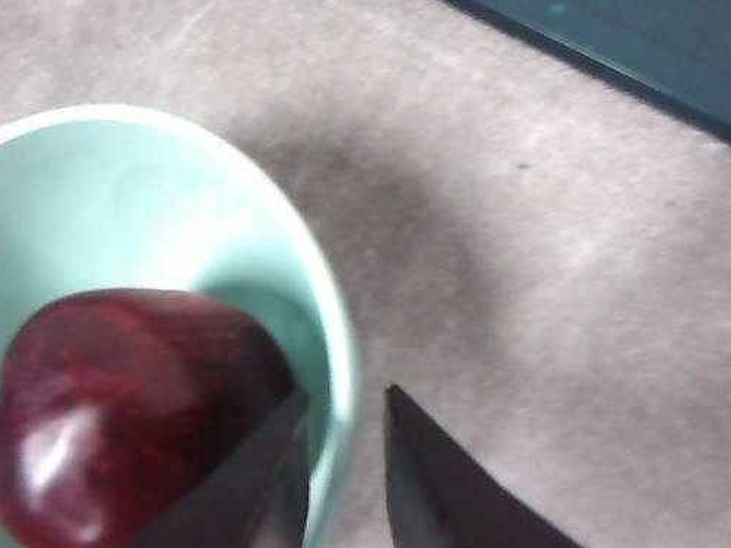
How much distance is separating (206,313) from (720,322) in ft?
0.372

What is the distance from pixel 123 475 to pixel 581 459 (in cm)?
9.9

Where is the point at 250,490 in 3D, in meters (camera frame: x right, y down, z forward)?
(-0.015, 0.028, 0.086)

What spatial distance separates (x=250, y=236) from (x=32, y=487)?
0.075 meters

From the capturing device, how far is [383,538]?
0.163m

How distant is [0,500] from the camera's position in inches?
4.83

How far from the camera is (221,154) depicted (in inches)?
5.19

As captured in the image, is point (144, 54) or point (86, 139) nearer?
point (86, 139)

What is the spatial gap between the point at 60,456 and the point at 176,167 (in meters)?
0.066

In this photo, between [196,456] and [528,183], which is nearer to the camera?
[196,456]

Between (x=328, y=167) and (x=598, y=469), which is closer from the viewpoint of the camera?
(x=598, y=469)

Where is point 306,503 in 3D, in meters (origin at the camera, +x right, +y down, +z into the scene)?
(-0.010, 0.039, 0.113)

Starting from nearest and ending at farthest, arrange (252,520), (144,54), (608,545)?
1. (252,520)
2. (608,545)
3. (144,54)

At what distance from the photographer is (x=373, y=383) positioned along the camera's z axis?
169 mm

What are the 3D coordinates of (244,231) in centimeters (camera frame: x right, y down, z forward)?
(-3.1, -1.1, 16.6)

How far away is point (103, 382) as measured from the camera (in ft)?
0.393

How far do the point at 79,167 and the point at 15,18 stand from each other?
106mm

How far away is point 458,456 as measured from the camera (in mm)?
95

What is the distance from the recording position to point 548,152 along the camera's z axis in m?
0.165

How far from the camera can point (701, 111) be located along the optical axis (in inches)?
5.94

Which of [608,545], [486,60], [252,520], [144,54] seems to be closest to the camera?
[252,520]

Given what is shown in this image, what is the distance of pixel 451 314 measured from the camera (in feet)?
0.544

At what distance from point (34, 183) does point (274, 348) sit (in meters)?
0.068
